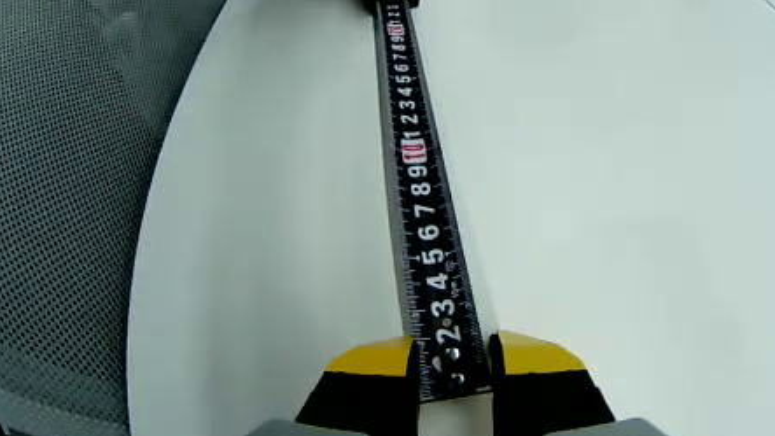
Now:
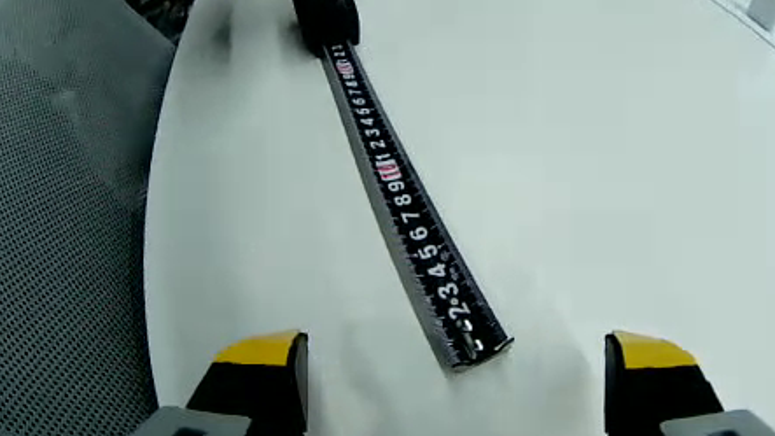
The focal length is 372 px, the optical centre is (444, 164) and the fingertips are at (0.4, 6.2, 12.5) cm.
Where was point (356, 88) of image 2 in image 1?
[402, 52]
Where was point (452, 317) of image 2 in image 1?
[437, 339]
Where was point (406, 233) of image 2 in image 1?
[414, 230]
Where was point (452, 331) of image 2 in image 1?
[433, 355]
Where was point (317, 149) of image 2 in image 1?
[349, 111]
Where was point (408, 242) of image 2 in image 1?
[413, 241]
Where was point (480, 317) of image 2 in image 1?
[468, 346]
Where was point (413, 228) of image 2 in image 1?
[424, 225]
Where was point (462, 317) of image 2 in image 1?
[449, 341]
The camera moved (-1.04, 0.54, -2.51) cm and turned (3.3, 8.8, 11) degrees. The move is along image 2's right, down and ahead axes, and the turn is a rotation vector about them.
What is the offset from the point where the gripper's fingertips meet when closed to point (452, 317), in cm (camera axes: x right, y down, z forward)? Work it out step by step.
In image 1: (437, 339)
Lens distortion: small
Corrected for the turn = (437, 339) rotated by (-3.3, -8.8, -11) degrees = (416, 371)
Shift in y = 371 - 317 = 54 px
Pixels from centre = 371 - 164 = 207 px
Depth = (focal length * move down - pixels from centre * move ahead) / shift = (372 * 0.54 - 207 * (-2.51)) / 54 = (200.88 - (-519.57)) / 54 = 720.45 / 54 = 13.3 cm
Right of the camera: about 0.3 cm
Down from the camera: about 5.9 cm
From the fingertips = (right, down, depth) - fingertips = (0.3, 5.9, 13.3) - (0.4, 6.2, 12.5) = (-0.1, -0.3, 0.8) cm
Would the fingertips close on that exact spot? maybe
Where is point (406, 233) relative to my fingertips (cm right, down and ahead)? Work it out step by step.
In image 1: (414, 230)
Lens distortion: small
Corrected for the turn = (414, 230) rotated by (-3.3, -8.8, -11) degrees = (371, 264)
Shift in x = 371 - 406 = -35 px
Pixels from centre = 371 - 444 = -73 px
Depth = (focal length * move right - pixels from centre * move ahead) / shift = (372 * (-1.04) - (-73) * (-2.51)) / (-35) = (-386.88 - 183.23) / (-35) = -570.11 / (-35) = 16.3 cm
Right of the camera = (x - centre x) * depth / focal length = (406 - 444) * 16.3 / 372 = -1.7 cm
Down from the camera = (y - centre y) * depth / focal length = (233 - 164) * 16.3 / 372 = 3.0 cm
From the fingertips = (right, down, depth) - fingertips = (-1.7, 3.0, 16.3) - (0.4, 6.2, 12.5) = (-2.1, -3.2, 3.8) cm
Would the fingertips close on that exact spot? no
